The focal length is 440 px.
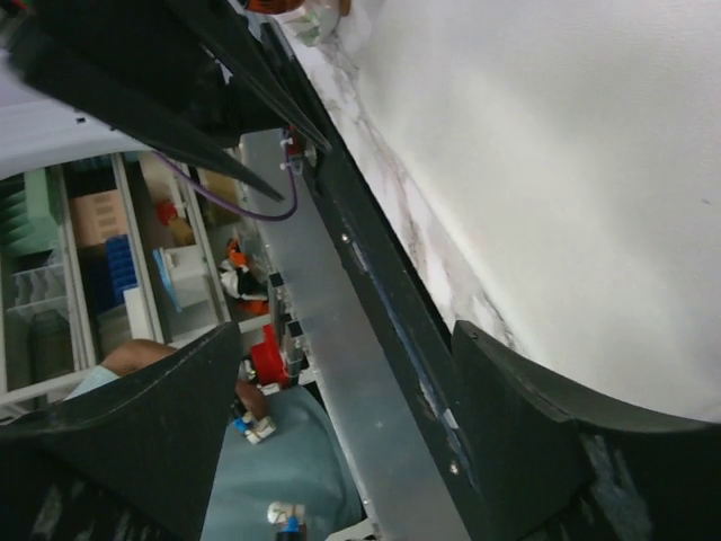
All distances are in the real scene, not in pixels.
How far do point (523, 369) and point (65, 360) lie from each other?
2.454 meters

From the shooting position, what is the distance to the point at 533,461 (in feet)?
0.263

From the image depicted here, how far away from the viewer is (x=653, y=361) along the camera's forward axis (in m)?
0.169

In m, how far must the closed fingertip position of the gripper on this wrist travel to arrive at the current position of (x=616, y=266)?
0.111

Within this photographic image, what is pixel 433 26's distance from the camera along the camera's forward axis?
9.33 inches

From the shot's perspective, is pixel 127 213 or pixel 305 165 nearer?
pixel 305 165

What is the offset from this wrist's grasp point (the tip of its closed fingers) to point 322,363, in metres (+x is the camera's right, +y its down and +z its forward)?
(-0.067, 0.142, 0.641)

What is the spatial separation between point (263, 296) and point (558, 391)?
87.00 inches

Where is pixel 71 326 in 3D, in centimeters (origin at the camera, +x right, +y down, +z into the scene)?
(-135.4, 24.8, 202.9)

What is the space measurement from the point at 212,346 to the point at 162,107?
0.130 meters

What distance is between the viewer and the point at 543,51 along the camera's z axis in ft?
0.578

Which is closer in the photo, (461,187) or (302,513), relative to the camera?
(461,187)

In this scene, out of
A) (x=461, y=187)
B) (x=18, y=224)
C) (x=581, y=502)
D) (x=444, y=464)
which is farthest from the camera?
(x=18, y=224)

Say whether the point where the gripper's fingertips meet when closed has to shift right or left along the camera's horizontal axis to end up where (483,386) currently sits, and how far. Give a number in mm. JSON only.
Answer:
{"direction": "right", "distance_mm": 37}

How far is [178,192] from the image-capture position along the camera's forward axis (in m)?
2.529

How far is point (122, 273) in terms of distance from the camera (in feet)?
7.332

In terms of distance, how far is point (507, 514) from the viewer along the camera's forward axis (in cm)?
9.6

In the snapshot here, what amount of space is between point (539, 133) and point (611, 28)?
0.158 feet

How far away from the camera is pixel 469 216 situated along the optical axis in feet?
0.841

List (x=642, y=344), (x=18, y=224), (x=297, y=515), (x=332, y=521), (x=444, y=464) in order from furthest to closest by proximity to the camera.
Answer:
1. (x=18, y=224)
2. (x=332, y=521)
3. (x=297, y=515)
4. (x=444, y=464)
5. (x=642, y=344)

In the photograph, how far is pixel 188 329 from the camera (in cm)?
220.2

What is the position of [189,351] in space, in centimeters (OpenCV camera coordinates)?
(-4.5, 2.0, 11.4)

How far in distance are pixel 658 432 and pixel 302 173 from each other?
539 mm

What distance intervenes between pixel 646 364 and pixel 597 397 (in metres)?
0.113

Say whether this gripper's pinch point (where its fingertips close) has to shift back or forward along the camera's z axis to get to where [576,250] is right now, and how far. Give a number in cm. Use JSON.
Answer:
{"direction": "forward", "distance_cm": 4.1}

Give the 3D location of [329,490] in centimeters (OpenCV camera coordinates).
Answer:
(-7.4, 47.2, 95.3)

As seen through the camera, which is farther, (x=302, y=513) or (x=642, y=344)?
(x=302, y=513)
